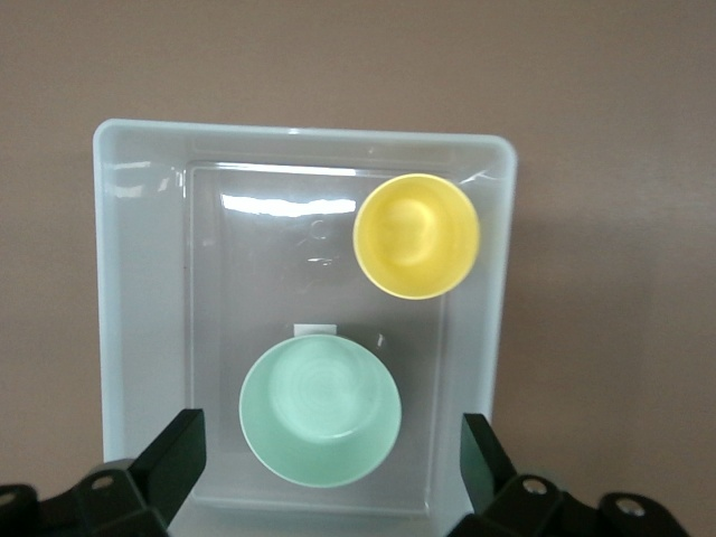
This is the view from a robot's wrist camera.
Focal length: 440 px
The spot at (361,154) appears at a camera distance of 29 cm.
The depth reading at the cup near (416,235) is 35 cm.
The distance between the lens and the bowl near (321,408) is 37 cm.
